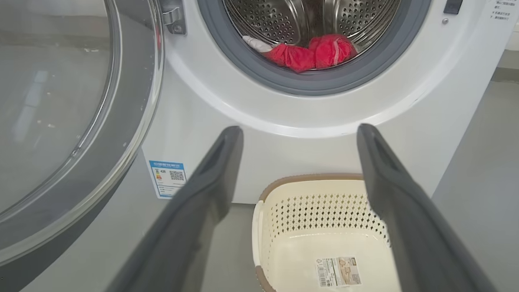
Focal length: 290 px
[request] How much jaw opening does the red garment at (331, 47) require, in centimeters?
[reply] approx. 7 cm
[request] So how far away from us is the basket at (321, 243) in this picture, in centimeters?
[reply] approx. 59 cm
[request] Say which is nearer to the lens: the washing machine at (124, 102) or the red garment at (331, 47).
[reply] the washing machine
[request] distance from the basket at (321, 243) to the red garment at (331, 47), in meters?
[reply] approx. 0.40 m
